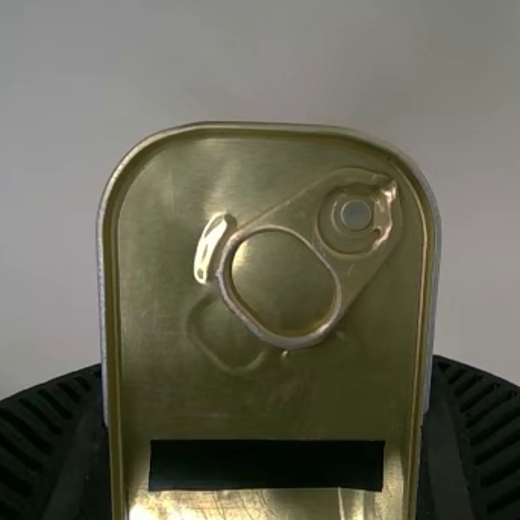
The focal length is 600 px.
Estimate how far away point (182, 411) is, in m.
0.100
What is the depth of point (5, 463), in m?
0.085
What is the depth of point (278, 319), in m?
0.098
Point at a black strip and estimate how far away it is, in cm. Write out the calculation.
Location: (197, 464)
Endpoints: (150, 465), (382, 465)
Size in pixels = 382 - 150 = 232 px
Real size ≈ 3.9 cm
Depth = focal length × real size / size in pixels = 600 × 3.9 / 232 = 10.1 cm
